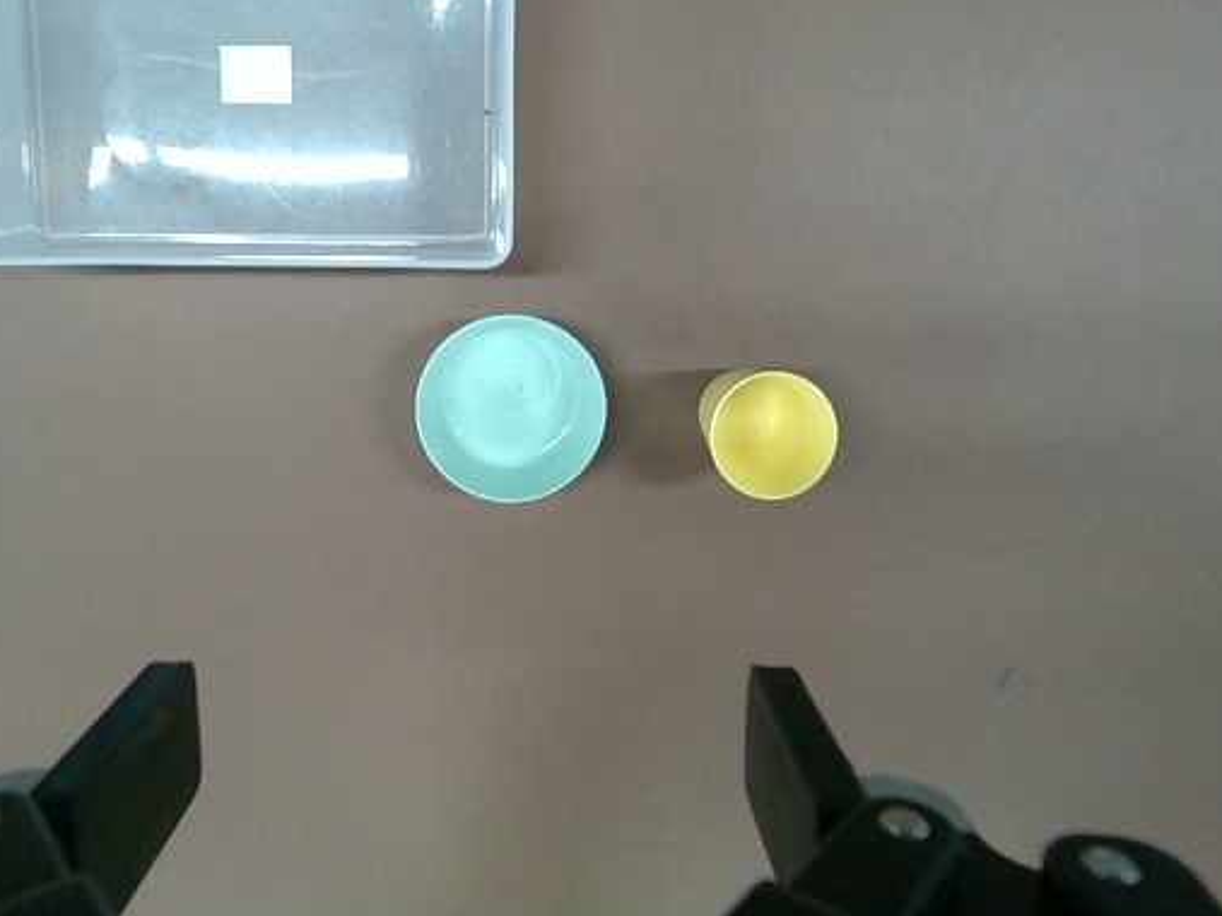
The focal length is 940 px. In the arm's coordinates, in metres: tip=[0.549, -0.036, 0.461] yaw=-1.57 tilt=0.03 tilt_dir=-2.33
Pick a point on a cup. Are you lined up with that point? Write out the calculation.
Cup: at (767, 420)
Spot straight below the gripper: (502, 390)
Gap right in the image ~ 0.163 m
Gap up in the image ~ -0.016 m
Image right, in the arm's axes = (cos(yaw), sin(yaw)) = (cos(-1.57), sin(-1.57)) = (0.001, -1.000)
Image up, in the arm's axes = (-sin(yaw), cos(yaw)) = (1.000, 0.001)
Move = gap right * image right + gap up * image up = 0.163 * (0.001, -1.000) + (-0.016) * (1.000, 0.001) = (-0.016, -0.163) m
New position = tip + move = (0.549, -0.036) + (-0.016, -0.163) = (0.533, -0.199) m
Length of the move = sqrt((-0.016)**2 + (-0.163)**2) = 0.164 m
Lined up (within 0.02 m)? 0.164 >= 0.02, so no
